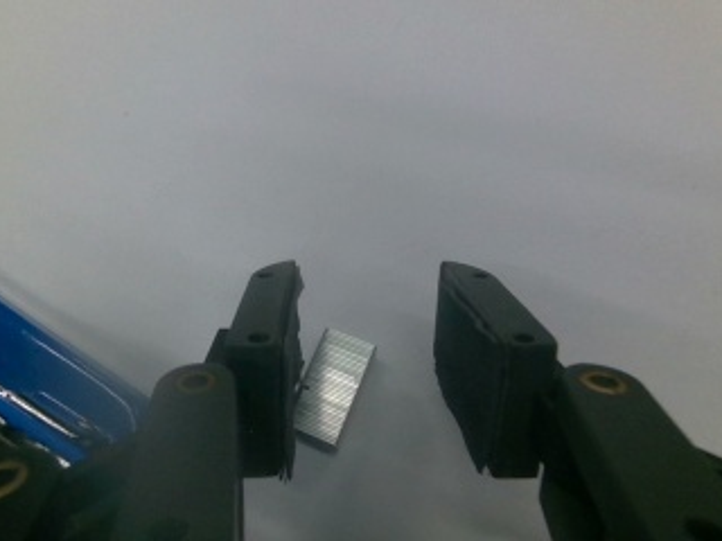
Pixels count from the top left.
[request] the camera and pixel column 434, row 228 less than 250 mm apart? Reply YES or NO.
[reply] YES
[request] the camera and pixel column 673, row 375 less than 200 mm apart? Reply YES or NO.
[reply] YES
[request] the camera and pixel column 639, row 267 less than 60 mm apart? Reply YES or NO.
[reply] NO
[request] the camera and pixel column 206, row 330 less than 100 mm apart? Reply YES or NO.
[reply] NO
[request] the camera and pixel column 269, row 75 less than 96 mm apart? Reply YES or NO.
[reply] NO
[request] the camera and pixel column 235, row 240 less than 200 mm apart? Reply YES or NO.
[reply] YES
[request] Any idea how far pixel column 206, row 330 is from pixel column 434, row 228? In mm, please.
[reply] 66 mm
